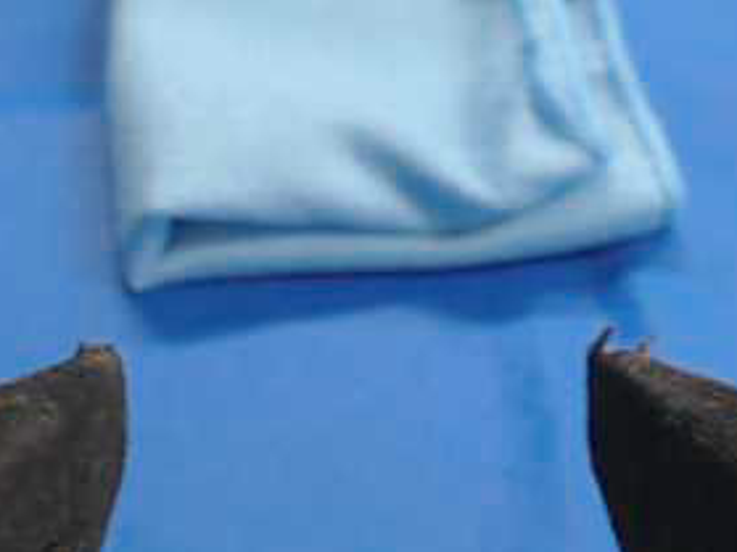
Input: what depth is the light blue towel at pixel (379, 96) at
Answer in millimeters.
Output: About 478 mm
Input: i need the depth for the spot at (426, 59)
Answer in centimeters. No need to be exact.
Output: About 49 cm
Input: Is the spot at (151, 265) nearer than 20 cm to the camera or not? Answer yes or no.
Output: No
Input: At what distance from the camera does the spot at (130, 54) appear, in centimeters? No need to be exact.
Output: About 48 cm
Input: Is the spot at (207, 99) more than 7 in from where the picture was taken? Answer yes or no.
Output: Yes
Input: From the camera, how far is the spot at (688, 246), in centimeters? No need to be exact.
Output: About 45 cm
